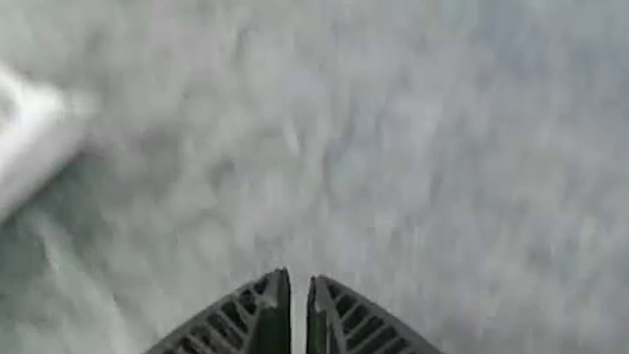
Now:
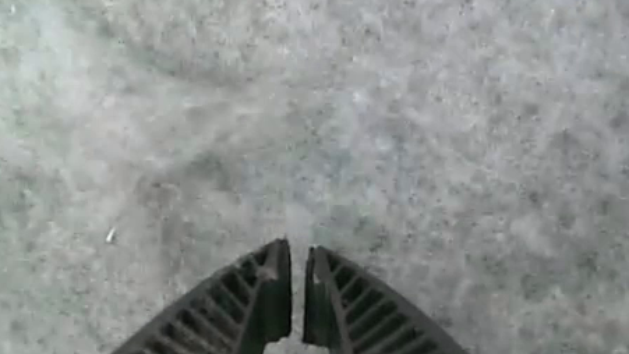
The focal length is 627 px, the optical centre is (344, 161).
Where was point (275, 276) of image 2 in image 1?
on the gripper
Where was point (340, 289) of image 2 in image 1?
on the gripper
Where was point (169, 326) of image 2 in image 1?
on the gripper
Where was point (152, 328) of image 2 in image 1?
on the gripper
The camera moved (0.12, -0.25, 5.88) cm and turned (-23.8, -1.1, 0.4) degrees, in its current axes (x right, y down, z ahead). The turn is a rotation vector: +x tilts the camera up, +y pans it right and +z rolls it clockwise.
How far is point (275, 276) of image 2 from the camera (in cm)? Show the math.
Same point in image 1: it moves with the camera, so can't triangulate
Depth by eye ≈ 11.5 cm
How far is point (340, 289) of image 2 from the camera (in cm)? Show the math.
Same point in image 1: it moves with the camera, so can't triangulate
Depth by eye ≈ 11.9 cm
